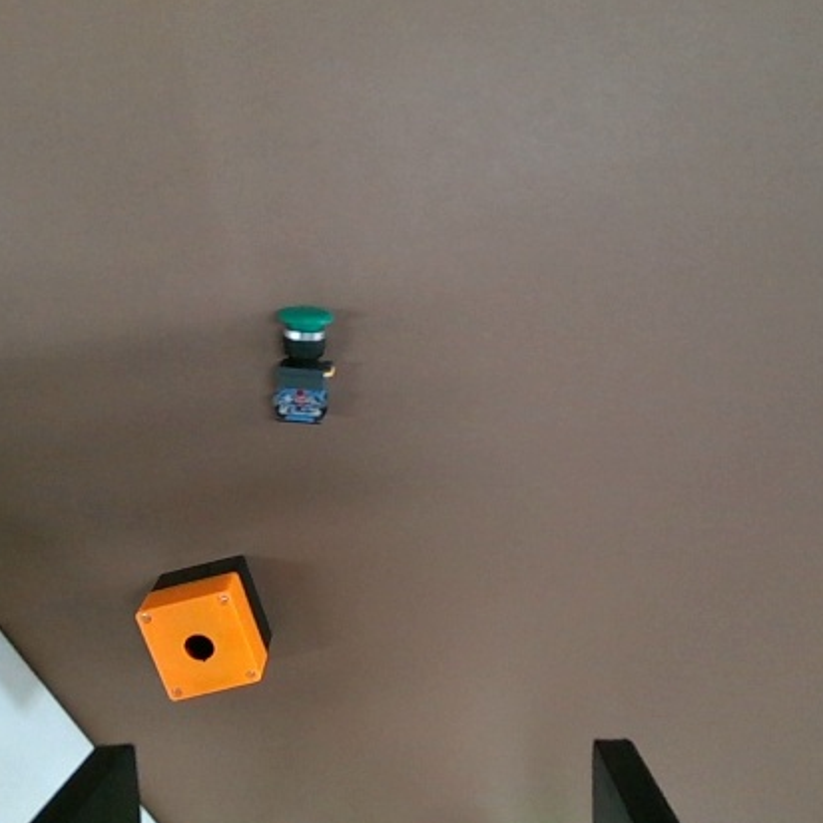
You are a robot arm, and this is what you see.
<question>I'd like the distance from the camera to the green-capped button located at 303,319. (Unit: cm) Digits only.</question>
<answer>52.7</answer>
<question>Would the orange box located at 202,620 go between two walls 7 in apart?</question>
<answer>yes</answer>
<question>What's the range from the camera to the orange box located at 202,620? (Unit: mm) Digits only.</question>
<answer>555</answer>
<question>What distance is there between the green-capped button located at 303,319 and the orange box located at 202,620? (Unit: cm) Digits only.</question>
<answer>22.6</answer>
